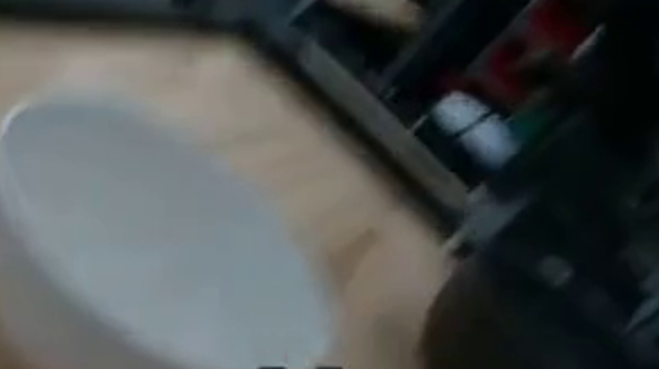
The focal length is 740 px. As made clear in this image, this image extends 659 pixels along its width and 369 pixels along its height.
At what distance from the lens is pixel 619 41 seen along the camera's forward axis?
442mm

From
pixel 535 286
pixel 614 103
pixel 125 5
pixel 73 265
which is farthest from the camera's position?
pixel 125 5

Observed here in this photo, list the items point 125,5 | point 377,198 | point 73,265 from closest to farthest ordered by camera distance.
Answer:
point 73,265 → point 125,5 → point 377,198

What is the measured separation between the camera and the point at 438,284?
0.66 metres

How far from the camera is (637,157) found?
1.448 feet

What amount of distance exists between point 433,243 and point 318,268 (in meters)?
0.24

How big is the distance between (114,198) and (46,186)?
35 mm

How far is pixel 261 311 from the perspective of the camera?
1.060 ft

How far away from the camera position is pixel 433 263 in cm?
68.6

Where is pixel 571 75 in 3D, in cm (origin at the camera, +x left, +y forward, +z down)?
(-14.3, 47.3, -6.3)

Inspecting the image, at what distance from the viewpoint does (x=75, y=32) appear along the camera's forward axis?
53.0 cm

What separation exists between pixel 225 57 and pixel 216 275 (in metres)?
0.43

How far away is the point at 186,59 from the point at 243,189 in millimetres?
334

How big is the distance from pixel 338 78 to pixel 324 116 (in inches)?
4.06

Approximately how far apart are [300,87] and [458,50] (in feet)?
11.82

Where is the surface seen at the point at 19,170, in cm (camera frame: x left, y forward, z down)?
(12.0, 27.4, -0.6)

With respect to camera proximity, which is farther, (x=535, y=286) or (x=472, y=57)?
(x=472, y=57)

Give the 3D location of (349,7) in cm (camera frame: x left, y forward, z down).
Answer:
(-4.6, 205.0, -46.4)

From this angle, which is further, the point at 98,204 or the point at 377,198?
the point at 377,198

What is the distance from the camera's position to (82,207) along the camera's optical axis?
309 millimetres

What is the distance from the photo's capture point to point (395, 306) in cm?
55.4

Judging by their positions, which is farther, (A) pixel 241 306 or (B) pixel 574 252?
(B) pixel 574 252

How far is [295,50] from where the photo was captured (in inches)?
33.08
